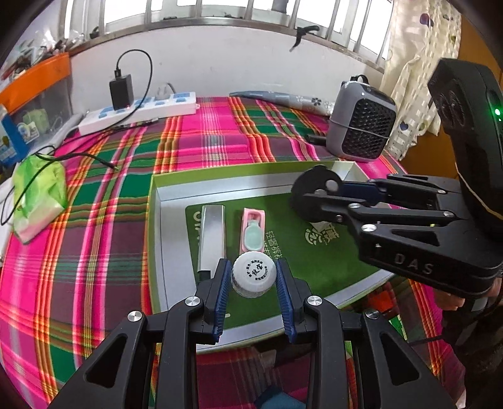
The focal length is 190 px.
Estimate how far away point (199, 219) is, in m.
0.176
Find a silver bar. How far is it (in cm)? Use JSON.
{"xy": [213, 234], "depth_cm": 15.7}
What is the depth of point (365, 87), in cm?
19.5
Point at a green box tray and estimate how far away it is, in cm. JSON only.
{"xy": [176, 189], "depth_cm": 17.7}
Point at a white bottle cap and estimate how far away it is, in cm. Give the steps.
Location: (253, 278)
Edges: (252, 298), (255, 251)
Span in pixels = √((255 − 252)² + (298 − 251)²) = 47 px
Real span ≈ 2.9 cm
Distance = focal length × real span ÷ span in pixels = 190 × 2.9 ÷ 47 = 11.7 cm
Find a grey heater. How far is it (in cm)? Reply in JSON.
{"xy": [362, 132], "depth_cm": 23.9}
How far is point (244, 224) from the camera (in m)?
0.156
